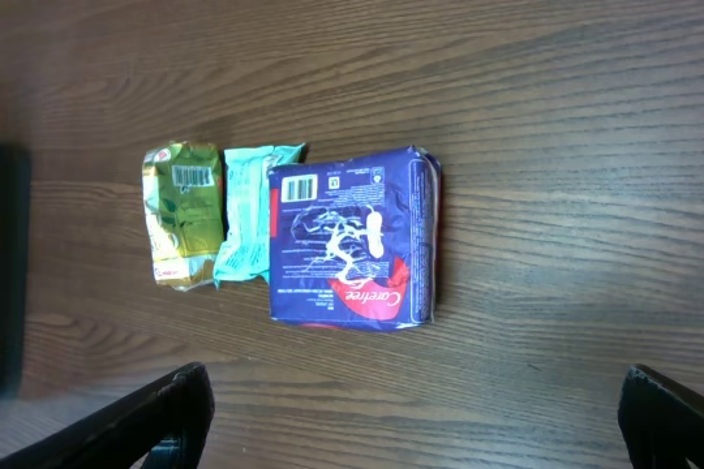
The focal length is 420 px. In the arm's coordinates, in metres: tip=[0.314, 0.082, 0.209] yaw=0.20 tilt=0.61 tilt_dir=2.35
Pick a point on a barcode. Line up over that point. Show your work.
Barcode: at (192, 176)
Where the gripper would land: (526, 302)
Error right in the image ~ -0.261 m
Error up in the image ~ 0.099 m
Image right, in the arm's axes = (cos(yaw), sin(yaw)) = (cos(0.20), sin(0.20)) = (0.980, 0.199)
Image up, in the arm's axes = (-sin(yaw), cos(yaw)) = (-0.199, 0.980)
Move = error right * image right + error up * image up = -0.261 * (0.980, 0.199) + 0.099 * (-0.199, 0.980) = (-0.275, 0.045) m
Goal = tip + move = (0.314, 0.082) + (-0.275, 0.045) = (0.039, 0.127) m
Distance to move = sqrt((-0.275)**2 + 0.045**2) = 0.279 m
Lined up before the move (within 0.02 m)? 0.279 >= 0.02, so no
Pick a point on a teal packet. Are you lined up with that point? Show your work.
Teal packet: at (241, 262)
Where the gripper would land: (526, 302)
Error right in the image ~ -0.233 m
Error up in the image ~ 0.028 m
Image right, in the arm's axes = (cos(yaw), sin(yaw)) = (cos(0.20), sin(0.20)) = (0.980, 0.199)
Image up, in the arm's axes = (-sin(yaw), cos(yaw)) = (-0.199, 0.980)
Move = error right * image right + error up * image up = -0.233 * (0.980, 0.199) + 0.028 * (-0.199, 0.980) = (-0.234, -0.019) m
Goal = tip + move = (0.314, 0.082) + (-0.234, -0.019) = (0.080, 0.063) m
Distance to move = sqrt((-0.234)**2 + (-0.019)**2) = 0.235 m
Lined up (within 0.02 m)? 0.235 >= 0.02, so no
